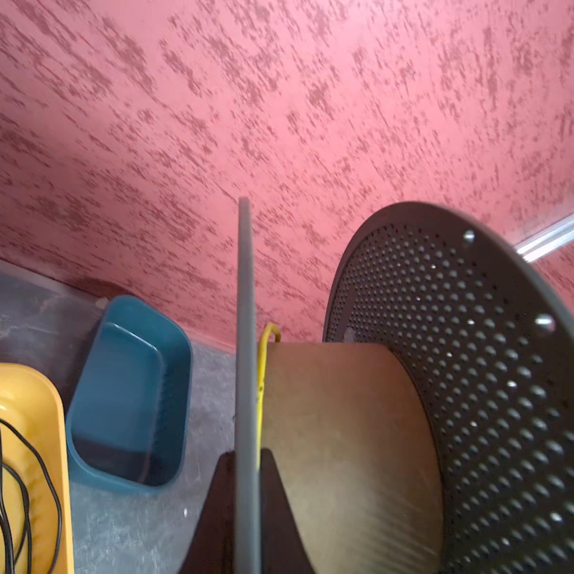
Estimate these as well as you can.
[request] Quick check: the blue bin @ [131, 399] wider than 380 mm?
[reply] nope
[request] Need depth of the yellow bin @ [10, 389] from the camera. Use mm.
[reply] It's 342 mm away.
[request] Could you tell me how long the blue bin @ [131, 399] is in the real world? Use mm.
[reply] Maybe 251 mm.
